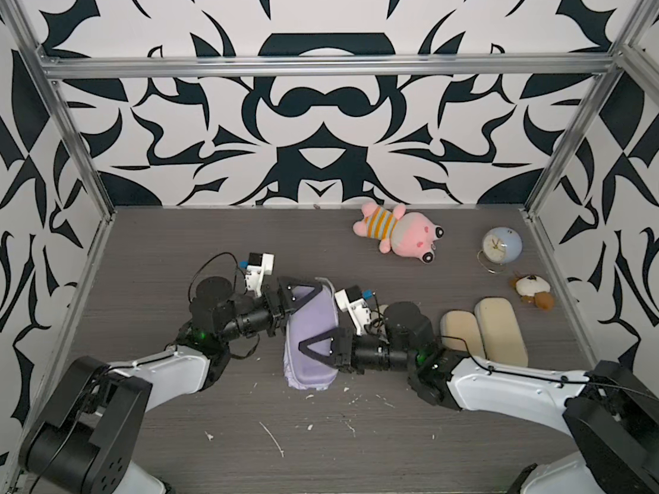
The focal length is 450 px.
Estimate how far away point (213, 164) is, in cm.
116.3
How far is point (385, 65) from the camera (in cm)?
95.5
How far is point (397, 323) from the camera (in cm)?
66.3
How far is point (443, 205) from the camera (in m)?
1.259
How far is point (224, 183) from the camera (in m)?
1.217
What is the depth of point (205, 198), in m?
1.242
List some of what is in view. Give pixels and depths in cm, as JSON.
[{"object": "brown white plush toy", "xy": [533, 289], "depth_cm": 102.9}, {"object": "pink plush toy", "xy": [405, 233], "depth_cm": 109.4}, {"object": "blue alarm clock", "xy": [502, 246], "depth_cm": 105.1}]
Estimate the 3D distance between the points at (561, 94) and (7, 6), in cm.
115.4
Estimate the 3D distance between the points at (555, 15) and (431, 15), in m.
0.246
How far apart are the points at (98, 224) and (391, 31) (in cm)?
90.9
